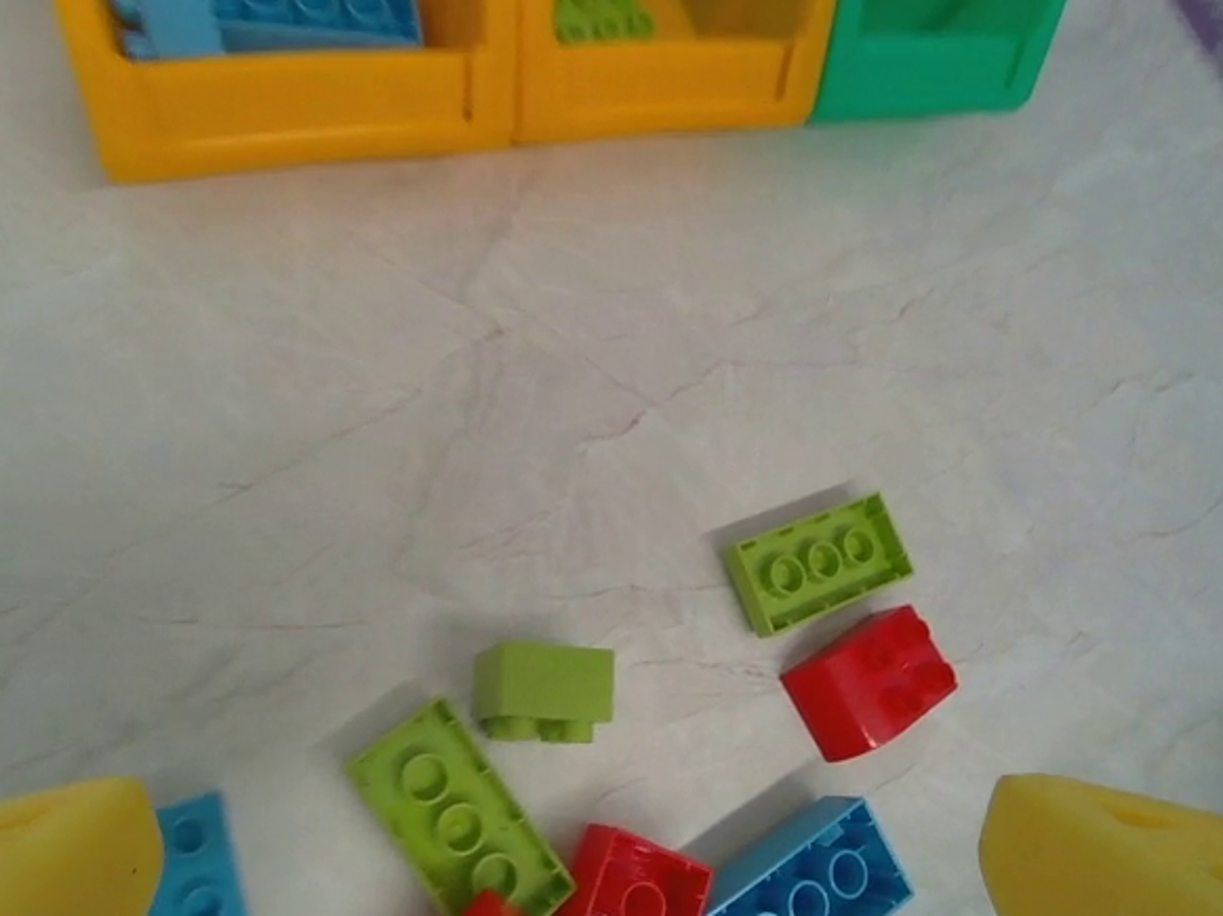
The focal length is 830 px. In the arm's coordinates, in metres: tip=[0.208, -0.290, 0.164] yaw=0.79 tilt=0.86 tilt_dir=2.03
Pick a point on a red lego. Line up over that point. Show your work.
Red lego: pixel (857, 693)
Spot straight below the gripper: (385, 811)
Offset right in the image ≈ 0.143 m
Offset up in the image ≈ 0.033 m
Image right, in the arm's axes = (cos(yaw), sin(yaw)) = (cos(0.79), sin(0.79)) = (0.704, 0.710)
Image up, in the arm's axes = (-sin(yaw), cos(yaw)) = (-0.710, 0.704)
Move = offset right * image right + offset up * image up = 0.143 * (0.704, 0.710) + 0.033 * (-0.710, 0.704) = (0.077, 0.125) m
Goal = tip + move = (0.208, -0.290) + (0.077, 0.125) = (0.285, -0.165) m
Distance to move = sqrt(0.077^2 + 0.125^2) = 0.147 m
Lined up before the move (within 0.02 m)? 0.147 >= 0.02, so no
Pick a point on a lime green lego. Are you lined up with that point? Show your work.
Lime green lego: pixel (428, 780)
Spot straight below the gripper: (385, 811)
Offset right in the image ≈ 0.011 m
Offset up in the image ≈ 0.008 m
Image right, in the arm's axes = (cos(yaw), sin(yaw)) = (cos(0.79), sin(0.79)) = (0.704, 0.710)
Image up, in the arm's axes = (-sin(yaw), cos(yaw)) = (-0.710, 0.704)
Move = offset right * image right + offset up * image up = 0.011 * (0.704, 0.710) + 0.008 * (-0.710, 0.704) = (0.002, 0.013) m
Goal = tip + move = (0.208, -0.290) + (0.002, 0.013) = (0.210, -0.277) m
Distance to move = sqrt(0.002^2 + 0.013^2) = 0.013 m
Lined up (within 0.02 m)? 0.013 < 0.02, so yes
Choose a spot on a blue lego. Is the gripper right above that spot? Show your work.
Blue lego: pixel (796, 900)
Spot straight below the gripper: (385, 811)
Offset right in the image ≈ 0.118 m
Offset up in the image ≈ -0.025 m
Image right, in the arm's axes = (cos(yaw), sin(yaw)) = (cos(0.79), sin(0.79)) = (0.704, 0.710)
Image up, in the arm's axes = (-sin(yaw), cos(yaw)) = (-0.710, 0.704)
Move = offset right * image right + offset up * image up = 0.118 * (0.704, 0.710) + (-0.025) * (-0.710, 0.704) = (0.101, 0.066) m
Goal = tip + move = (0.208, -0.290) + (0.101, 0.066) = (0.309, -0.224) m
Distance to move = sqrt(0.101^2 + 0.066^2) = 0.121 m
Lined up (within 0.02 m)? 0.121 >= 0.02, so no
